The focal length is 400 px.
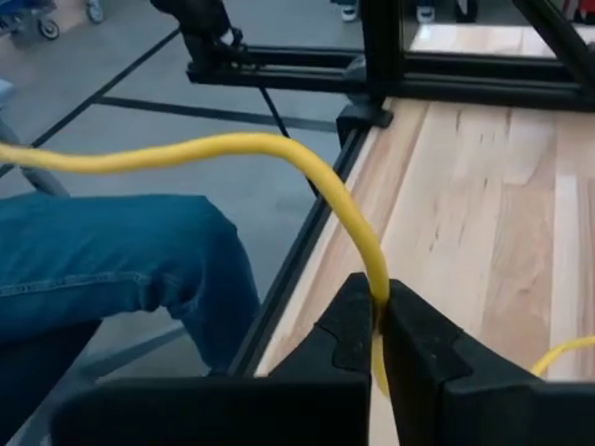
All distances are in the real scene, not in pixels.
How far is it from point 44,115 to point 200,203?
7.211ft

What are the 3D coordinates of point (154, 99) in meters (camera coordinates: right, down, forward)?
(-0.736, -0.642, 2.173)

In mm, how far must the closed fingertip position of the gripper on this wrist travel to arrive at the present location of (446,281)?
209

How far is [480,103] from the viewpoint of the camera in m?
0.420

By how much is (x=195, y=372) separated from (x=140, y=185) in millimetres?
905

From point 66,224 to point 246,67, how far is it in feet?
1.057

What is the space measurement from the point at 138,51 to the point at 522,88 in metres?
2.714

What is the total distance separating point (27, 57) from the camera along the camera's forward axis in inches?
113.65

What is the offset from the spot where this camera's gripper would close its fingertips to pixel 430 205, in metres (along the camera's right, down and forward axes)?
(0.096, -0.035, 0.238)

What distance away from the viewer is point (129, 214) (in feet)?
1.804

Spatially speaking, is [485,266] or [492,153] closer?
[485,266]

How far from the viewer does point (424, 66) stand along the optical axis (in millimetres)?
468

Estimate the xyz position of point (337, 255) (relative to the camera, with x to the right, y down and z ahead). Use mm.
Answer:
(34, 27, 332)

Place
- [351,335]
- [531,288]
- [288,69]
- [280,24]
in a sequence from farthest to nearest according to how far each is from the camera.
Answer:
[280,24] → [288,69] → [531,288] → [351,335]

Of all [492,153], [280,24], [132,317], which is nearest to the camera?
[492,153]

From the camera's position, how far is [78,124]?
2156 mm

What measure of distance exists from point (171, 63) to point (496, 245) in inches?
97.62

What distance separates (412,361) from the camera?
71mm

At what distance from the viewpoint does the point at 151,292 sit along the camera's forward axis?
541mm

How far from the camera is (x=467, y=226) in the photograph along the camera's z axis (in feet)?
1.057

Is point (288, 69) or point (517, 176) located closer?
point (517, 176)

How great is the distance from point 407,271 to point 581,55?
26.5cm

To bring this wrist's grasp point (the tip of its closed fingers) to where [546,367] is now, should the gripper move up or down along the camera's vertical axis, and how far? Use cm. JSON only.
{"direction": "down", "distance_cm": 7.3}

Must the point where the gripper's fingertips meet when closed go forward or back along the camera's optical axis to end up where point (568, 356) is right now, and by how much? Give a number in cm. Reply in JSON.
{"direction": "forward", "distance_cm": 13.2}

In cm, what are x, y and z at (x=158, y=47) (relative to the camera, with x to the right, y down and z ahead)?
(-85.7, -109.0, 259.1)

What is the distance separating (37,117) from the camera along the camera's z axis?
228.9 centimetres

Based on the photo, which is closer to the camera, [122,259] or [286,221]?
[122,259]
